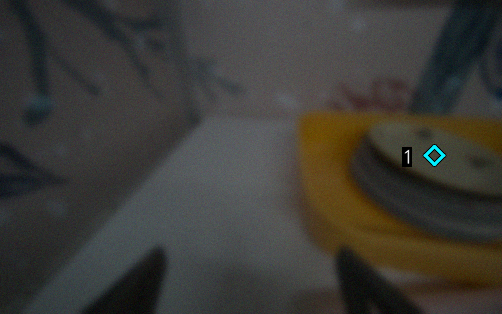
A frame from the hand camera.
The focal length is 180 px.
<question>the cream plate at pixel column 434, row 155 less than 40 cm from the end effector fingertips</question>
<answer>Yes.</answer>
